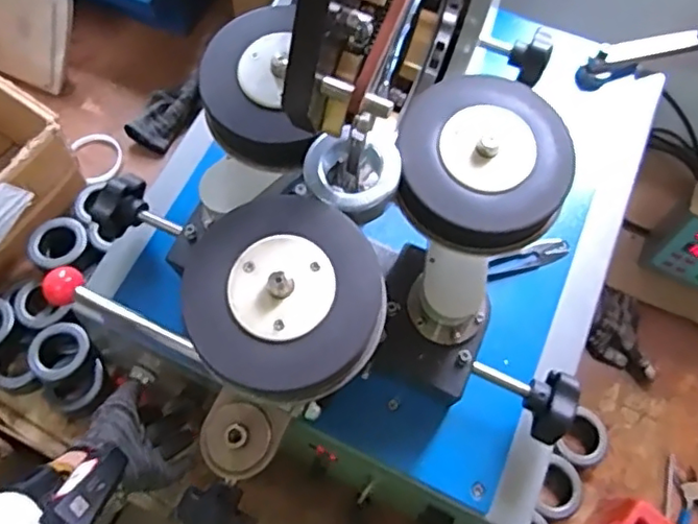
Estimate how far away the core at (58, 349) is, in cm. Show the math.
Edge pixels: (26, 353), (89, 353)
Real size ~ 7.5 cm
Apparent size = 89 - 26 = 63 px
Focal length ~ 620 px
Depth = focal length * real size / apparent size = 620 * 7.5 / 63 = 73.8 cm
